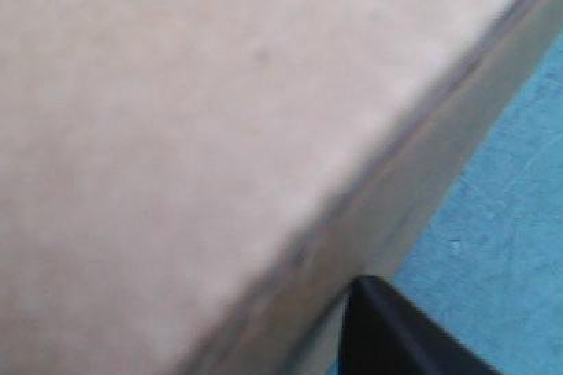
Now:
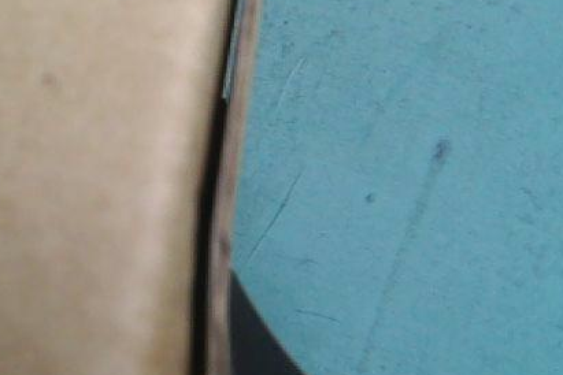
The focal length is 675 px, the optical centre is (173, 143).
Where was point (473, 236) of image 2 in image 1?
out of view
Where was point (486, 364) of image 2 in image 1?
out of view
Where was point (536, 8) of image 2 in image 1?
out of view
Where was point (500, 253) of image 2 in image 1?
out of view
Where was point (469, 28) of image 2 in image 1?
out of view
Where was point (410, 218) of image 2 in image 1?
out of view
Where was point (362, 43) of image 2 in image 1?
out of view
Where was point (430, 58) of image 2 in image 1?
out of view
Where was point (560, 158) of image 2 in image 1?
out of view
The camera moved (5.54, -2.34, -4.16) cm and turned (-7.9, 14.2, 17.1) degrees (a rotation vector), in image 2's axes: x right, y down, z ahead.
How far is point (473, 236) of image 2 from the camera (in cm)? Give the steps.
In image 1: out of view, so can't triangulate
Depth by eye ≈ 29.0 cm
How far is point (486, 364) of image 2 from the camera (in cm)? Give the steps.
In image 1: out of view, so can't triangulate
Depth by eye ≈ 28.1 cm
